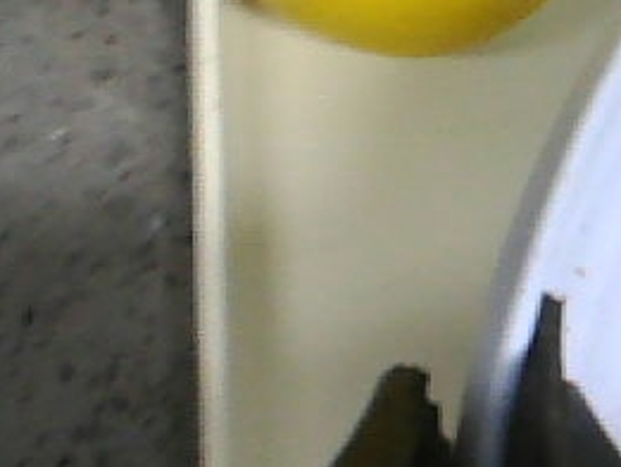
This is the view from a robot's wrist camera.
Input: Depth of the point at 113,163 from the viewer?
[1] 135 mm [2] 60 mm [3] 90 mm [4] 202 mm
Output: 4
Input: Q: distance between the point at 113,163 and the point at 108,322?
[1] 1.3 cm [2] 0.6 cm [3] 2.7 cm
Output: 3
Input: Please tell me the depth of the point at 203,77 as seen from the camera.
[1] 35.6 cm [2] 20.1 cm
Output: 2
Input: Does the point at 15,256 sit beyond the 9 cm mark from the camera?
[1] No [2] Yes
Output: 2
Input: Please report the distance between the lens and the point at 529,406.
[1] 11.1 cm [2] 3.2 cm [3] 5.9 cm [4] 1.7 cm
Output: 1
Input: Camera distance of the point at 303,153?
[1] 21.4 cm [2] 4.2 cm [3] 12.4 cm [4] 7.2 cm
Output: 1
